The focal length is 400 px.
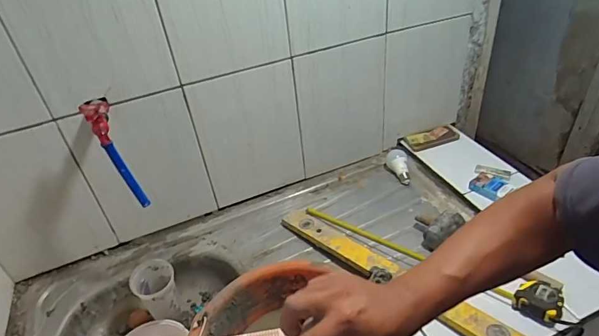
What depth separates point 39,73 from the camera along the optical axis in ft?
2.440

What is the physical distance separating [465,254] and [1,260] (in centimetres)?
96.4

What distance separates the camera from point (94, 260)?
3.224 ft

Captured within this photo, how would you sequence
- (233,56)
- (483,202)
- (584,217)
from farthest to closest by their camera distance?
(483,202)
(233,56)
(584,217)

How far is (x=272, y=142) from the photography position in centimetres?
107.2

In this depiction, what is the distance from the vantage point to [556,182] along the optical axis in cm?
40.7

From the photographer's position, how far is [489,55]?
1.186 m

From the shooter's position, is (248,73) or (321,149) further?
(321,149)

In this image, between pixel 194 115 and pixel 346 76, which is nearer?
pixel 194 115

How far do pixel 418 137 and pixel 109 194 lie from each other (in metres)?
0.845

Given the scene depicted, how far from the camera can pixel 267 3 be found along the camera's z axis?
81.1cm

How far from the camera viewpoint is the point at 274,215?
105.8cm

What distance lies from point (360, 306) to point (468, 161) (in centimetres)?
85.3

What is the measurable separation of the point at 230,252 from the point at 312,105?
0.438 metres

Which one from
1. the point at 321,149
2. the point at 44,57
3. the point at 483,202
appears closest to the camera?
the point at 44,57

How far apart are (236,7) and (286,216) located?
499mm

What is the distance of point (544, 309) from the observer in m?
0.706

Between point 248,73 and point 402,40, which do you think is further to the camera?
point 402,40

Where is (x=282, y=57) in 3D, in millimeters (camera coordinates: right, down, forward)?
(-38, -251, 918)

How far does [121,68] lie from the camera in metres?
0.797

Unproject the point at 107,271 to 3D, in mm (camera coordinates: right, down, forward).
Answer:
(-455, 246, 960)

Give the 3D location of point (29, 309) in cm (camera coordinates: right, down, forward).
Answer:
(-60.2, 31.5, 89.8)

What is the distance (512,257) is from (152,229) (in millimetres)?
849
